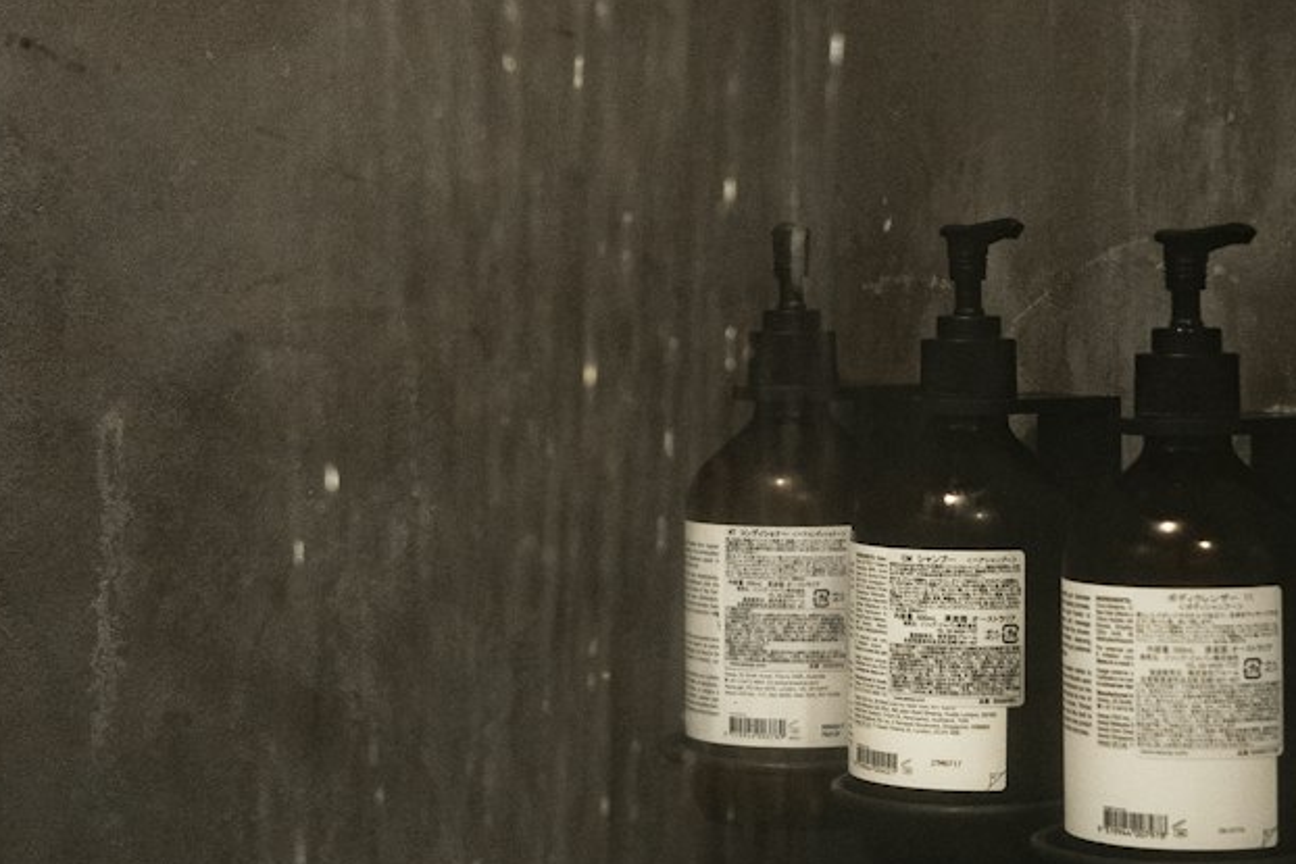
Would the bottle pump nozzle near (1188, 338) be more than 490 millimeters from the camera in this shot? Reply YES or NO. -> YES.
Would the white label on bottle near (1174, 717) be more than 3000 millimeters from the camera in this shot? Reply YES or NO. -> NO.
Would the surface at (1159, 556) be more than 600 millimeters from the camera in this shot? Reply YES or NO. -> YES.
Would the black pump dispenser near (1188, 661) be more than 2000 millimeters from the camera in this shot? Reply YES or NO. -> NO.
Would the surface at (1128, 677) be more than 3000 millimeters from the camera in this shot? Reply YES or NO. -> NO.
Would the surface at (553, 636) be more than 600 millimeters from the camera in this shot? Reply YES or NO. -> YES.
